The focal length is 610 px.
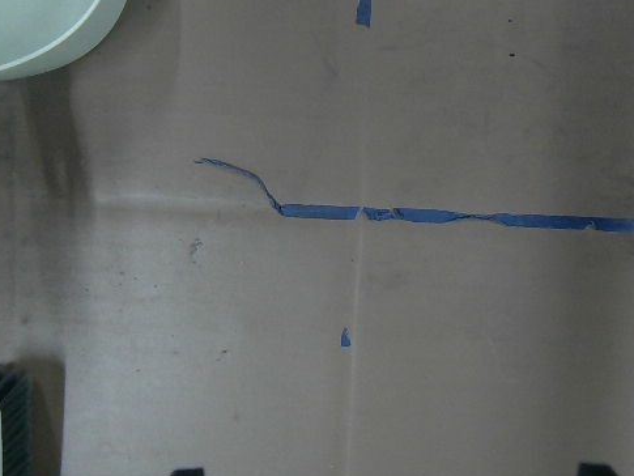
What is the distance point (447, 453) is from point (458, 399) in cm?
4.4

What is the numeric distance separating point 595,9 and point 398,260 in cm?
22.8

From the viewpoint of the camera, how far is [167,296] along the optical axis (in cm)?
46.2

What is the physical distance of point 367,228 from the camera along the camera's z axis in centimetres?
45.4

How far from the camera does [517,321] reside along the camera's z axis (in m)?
0.456

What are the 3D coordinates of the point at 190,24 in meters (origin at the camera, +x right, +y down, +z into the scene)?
(-0.091, -0.153, 0.447)

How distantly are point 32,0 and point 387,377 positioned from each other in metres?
0.378

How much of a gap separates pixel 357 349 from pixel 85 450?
22.6 centimetres

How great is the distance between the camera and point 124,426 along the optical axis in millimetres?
472

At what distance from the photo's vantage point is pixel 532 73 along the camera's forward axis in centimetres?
43.7

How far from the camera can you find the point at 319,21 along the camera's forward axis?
0.444 m

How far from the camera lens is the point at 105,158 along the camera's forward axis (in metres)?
0.456

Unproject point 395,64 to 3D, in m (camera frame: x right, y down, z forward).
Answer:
(0.057, -0.125, 0.443)

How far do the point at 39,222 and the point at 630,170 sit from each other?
17.32 inches

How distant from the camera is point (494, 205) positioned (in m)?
0.448

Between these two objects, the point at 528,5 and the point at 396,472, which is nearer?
the point at 528,5

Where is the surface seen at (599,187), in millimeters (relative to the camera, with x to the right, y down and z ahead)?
(210, -37, 445)

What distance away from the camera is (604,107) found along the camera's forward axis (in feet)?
1.439

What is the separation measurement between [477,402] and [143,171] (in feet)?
1.007
